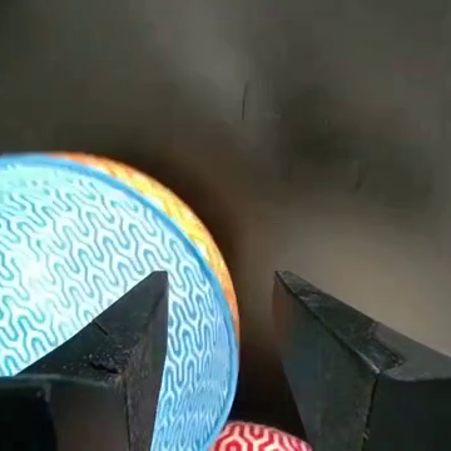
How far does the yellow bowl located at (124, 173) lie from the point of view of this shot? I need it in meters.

Roughly 0.127 m

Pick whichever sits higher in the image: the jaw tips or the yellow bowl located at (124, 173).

The yellow bowl located at (124, 173)

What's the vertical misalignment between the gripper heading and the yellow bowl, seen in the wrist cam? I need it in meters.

Up: 0.026 m

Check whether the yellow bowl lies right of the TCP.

No

